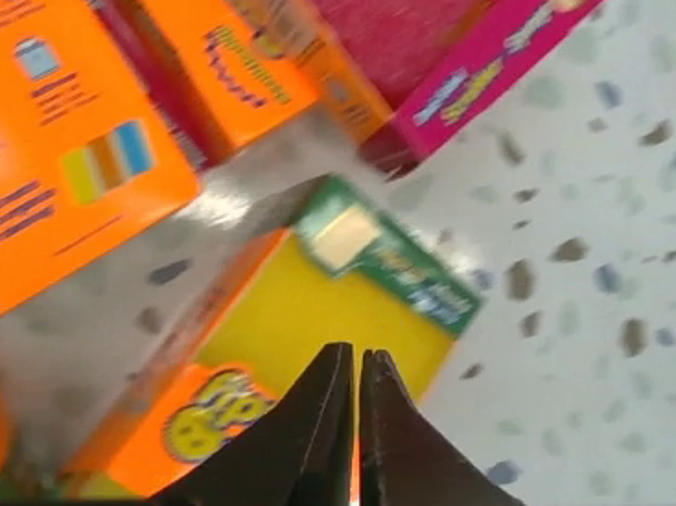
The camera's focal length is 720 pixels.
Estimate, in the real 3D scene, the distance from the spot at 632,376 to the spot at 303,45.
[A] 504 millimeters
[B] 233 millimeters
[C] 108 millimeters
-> B
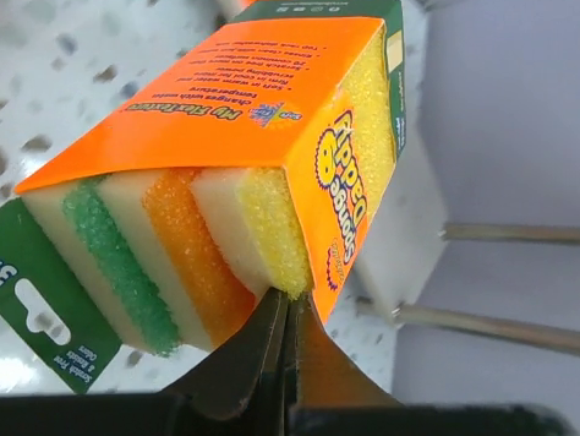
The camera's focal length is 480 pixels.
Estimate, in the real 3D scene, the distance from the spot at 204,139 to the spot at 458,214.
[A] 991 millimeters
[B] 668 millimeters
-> B
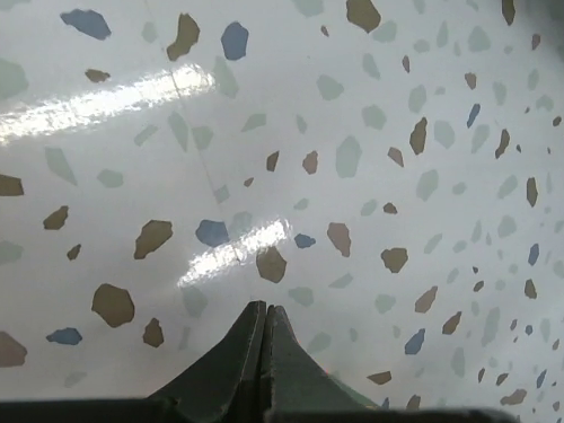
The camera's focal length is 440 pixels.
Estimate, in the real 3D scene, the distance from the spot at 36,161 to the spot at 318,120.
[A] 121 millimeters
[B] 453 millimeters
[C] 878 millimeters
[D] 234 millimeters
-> A
